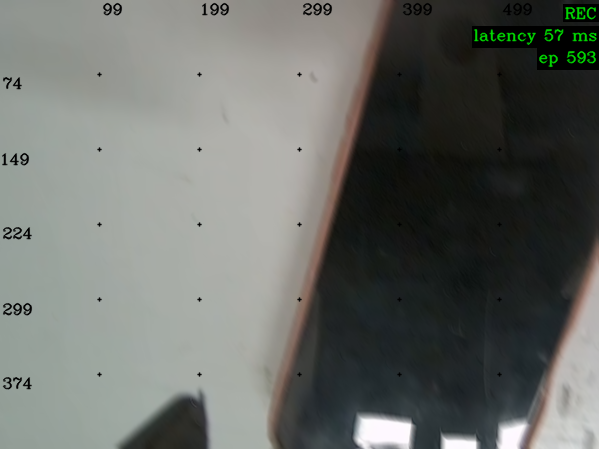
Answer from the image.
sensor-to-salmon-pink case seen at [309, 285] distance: 15 cm.
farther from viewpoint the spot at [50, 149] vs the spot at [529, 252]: The spot at [50, 149].
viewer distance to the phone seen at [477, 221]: 13 cm.
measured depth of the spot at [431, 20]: 12 cm.
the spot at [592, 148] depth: 11 cm.
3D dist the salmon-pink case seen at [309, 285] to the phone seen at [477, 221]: 5 cm.
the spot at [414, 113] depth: 13 cm.
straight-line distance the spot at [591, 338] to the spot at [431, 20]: 10 cm.
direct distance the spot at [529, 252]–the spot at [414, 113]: 5 cm.
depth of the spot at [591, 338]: 14 cm.
